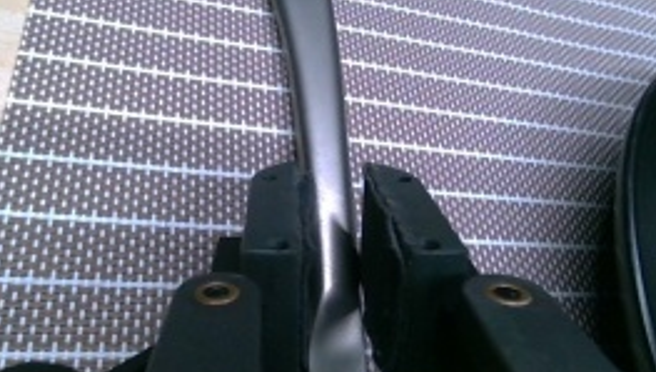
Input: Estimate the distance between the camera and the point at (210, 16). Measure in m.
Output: 0.138
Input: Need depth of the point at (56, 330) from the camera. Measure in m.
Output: 0.090
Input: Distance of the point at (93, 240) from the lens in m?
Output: 0.099
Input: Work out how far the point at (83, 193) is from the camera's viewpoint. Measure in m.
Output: 0.103
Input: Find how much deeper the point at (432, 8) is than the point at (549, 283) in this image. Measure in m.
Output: 0.038
